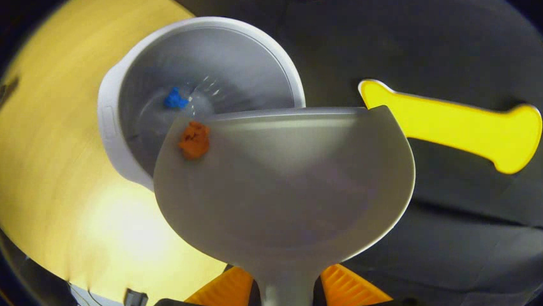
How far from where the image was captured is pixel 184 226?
0.13m

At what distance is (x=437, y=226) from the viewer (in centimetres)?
35.4

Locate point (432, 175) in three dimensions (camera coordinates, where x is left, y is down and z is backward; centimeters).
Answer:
(-29.8, 4.2, -29.1)

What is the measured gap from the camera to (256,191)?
0.17 metres

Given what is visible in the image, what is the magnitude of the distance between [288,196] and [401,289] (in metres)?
0.63

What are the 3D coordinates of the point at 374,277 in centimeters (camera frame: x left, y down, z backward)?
(-31.9, 44.1, -46.9)

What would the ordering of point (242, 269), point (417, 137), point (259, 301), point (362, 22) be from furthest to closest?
point (417, 137) → point (362, 22) → point (242, 269) → point (259, 301)

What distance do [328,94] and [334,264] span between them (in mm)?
284

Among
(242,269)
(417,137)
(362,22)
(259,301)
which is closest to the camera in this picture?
(259,301)

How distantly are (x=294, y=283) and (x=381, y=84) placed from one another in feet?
0.86

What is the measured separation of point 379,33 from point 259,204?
0.742ft

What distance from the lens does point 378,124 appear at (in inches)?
6.71

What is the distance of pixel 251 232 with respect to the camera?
151 mm

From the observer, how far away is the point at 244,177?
18.0cm

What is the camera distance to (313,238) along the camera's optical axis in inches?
5.64

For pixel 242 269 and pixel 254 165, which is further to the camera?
pixel 254 165

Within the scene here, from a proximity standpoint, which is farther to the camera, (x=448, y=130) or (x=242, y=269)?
(x=448, y=130)

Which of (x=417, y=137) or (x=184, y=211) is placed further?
(x=417, y=137)

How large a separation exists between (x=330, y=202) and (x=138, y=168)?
0.17 meters

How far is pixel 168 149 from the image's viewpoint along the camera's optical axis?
6.46 inches

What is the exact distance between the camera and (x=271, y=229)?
15.2 cm

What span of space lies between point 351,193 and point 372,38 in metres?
0.18

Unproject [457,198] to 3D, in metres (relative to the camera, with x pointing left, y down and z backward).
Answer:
(-0.390, 0.099, -0.286)
